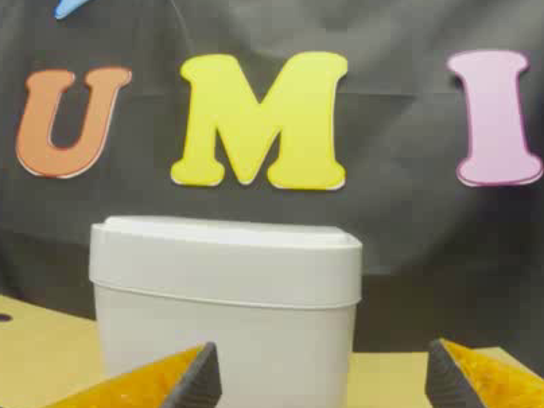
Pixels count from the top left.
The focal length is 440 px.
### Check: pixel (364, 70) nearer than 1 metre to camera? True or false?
true

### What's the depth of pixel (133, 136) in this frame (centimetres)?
86.9

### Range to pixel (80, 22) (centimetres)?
94.2

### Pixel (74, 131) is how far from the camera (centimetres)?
90.2

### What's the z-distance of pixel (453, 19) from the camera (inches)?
28.6

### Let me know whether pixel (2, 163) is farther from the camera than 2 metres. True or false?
false

